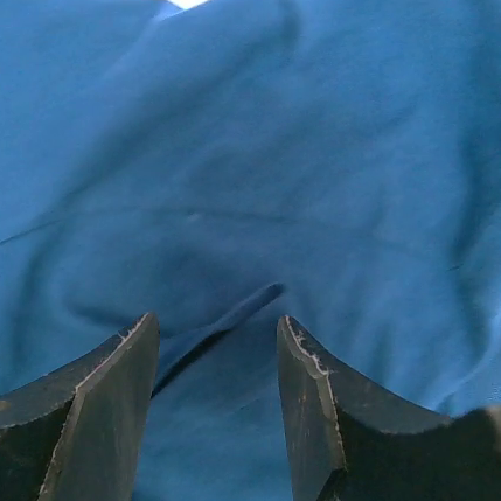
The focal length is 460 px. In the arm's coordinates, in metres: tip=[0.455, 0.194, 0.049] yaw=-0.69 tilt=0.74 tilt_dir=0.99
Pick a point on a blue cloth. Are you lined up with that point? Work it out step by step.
Blue cloth: at (357, 164)
Going straight down, the gripper lands at: (224, 312)
Gap right in the image ≈ 0.046 m
Gap up in the image ≈ 0.054 m
Image right, in the arm's axes = (cos(yaw), sin(yaw)) = (cos(-0.69), sin(-0.69)) = (0.771, -0.637)
Image up, in the arm's axes = (-sin(yaw), cos(yaw)) = (0.637, 0.771)
Move = gap right * image right + gap up * image up = 0.046 * (0.771, -0.637) + 0.054 * (0.637, 0.771) = (0.070, 0.012) m
New position = tip + move = (0.455, 0.194) + (0.070, 0.012) = (0.525, 0.206) m
Length of the move = sqrt(0.070^2 + 0.012^2) = 0.071 m
Lined up (within 0.02 m)? 0.071 >= 0.02, so no
